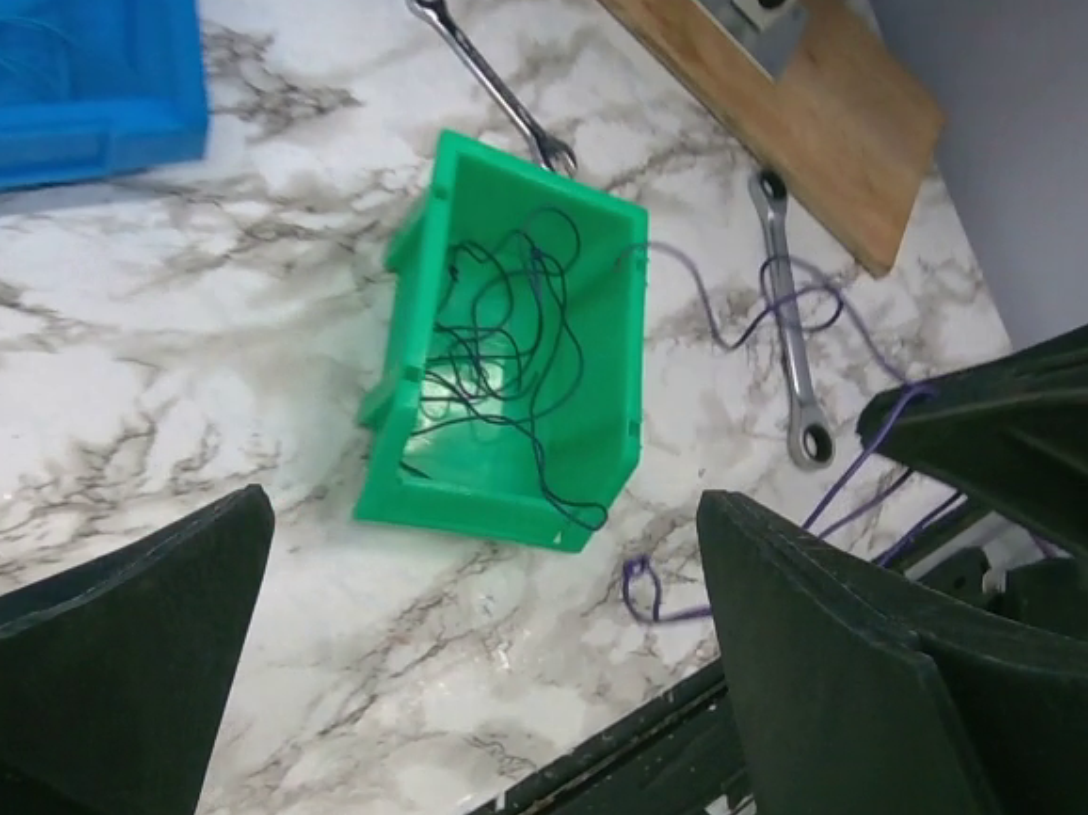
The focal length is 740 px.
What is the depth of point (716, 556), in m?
0.138
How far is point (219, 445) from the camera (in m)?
0.342
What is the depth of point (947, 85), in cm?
69.1
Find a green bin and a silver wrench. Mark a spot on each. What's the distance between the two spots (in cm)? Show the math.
Green bin: pixel (484, 473), depth ≈ 40.0 cm
Silver wrench: pixel (810, 441), depth ≈ 52.6 cm
Difference across the image ≈ 22.7 cm
Depth difference = 52.6 − 40.0 = 12.6 cm
Straight-line distance = √(difference across the image² + depth difference²) = √(22.7² + 12.6²) = 26.0 cm
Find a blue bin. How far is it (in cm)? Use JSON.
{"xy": [57, 64], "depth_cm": 34.1}
